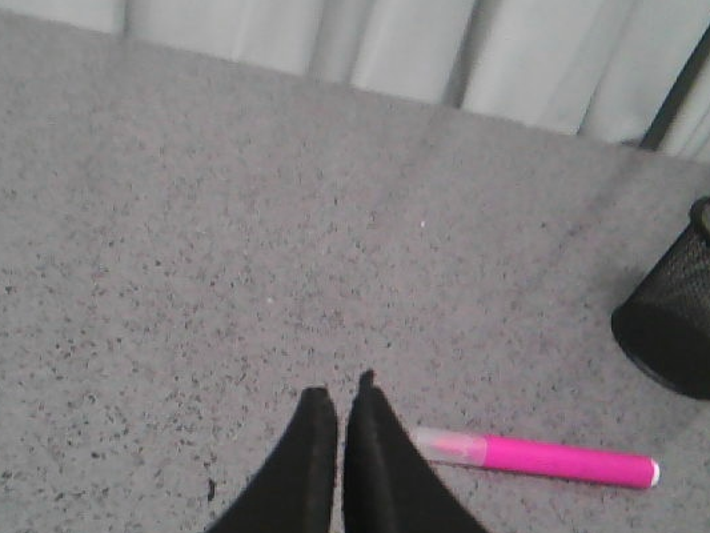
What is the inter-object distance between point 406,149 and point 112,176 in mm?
239

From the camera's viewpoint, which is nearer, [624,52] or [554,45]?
[554,45]

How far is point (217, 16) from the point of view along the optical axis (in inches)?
21.42

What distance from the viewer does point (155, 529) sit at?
0.252 m

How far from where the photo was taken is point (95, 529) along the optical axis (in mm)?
245

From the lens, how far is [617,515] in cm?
32.4

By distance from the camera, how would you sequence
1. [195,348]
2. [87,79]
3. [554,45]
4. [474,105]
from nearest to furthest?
1. [195,348]
2. [87,79]
3. [554,45]
4. [474,105]

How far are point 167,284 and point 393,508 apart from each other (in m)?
0.288

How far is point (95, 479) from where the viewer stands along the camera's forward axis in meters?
0.259

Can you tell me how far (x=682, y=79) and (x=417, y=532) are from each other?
72.9 centimetres

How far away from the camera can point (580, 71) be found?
2.021ft

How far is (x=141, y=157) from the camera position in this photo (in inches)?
16.46

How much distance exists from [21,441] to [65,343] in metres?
0.052

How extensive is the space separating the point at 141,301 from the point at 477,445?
0.589 feet

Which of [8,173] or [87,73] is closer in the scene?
[8,173]

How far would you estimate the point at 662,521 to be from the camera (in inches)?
12.99

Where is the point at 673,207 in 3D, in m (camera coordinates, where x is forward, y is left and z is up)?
(0.602, -0.288, 0.054)

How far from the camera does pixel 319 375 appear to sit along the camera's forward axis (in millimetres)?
333

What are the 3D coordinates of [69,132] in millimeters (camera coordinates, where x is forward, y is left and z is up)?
(414, 181, 85)

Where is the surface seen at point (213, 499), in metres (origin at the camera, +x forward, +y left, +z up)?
(0.268, 0.057, -0.094)

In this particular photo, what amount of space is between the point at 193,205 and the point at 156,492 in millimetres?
186

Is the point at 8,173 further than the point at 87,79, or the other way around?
the point at 87,79

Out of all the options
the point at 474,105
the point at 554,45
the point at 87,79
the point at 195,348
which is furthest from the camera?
the point at 474,105
